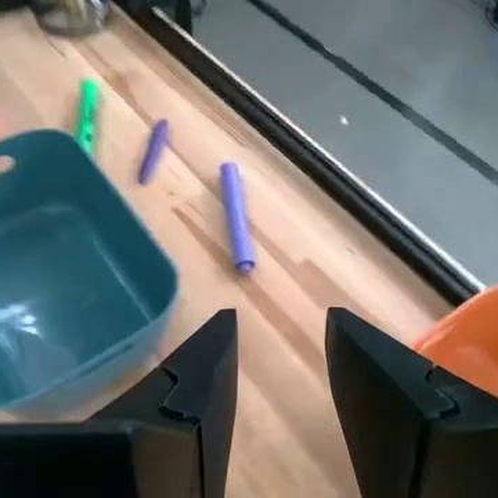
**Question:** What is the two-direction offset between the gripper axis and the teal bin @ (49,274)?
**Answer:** 17.6 centimeters left, then 9.6 centimeters down.

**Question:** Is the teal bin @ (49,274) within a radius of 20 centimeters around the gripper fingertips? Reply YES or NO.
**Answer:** NO.

